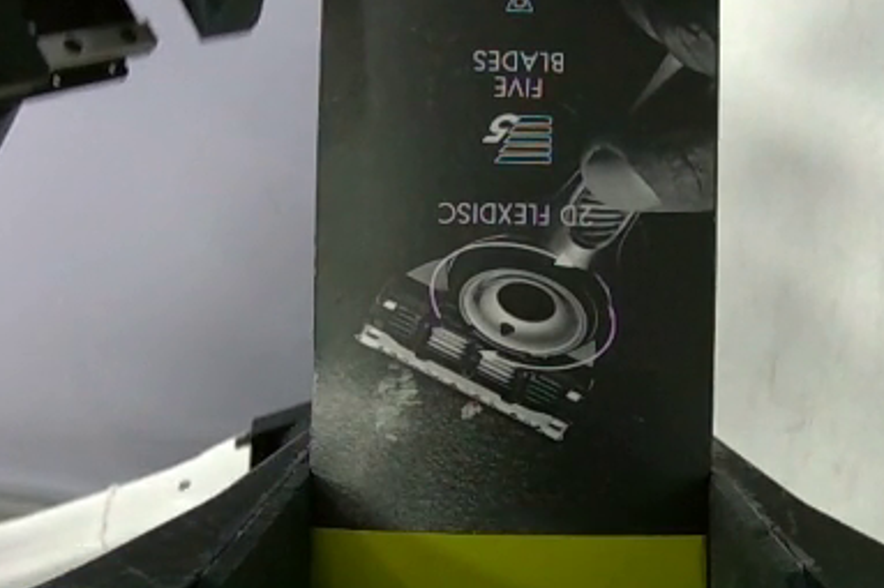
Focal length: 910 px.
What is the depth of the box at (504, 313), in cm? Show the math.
Actual span ≈ 5.2 cm
Edge pixels: (316, 310), (711, 317)
Span in pixels = sqrt((711 - 316)^2 + (317 - 310)^2) = 395 px
Distance = focal length * actual span / span in pixels = 910 * 5.2 / 395 = 12.0 cm
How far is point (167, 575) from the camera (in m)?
0.085
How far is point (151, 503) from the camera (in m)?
0.484
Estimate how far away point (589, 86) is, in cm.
12.1
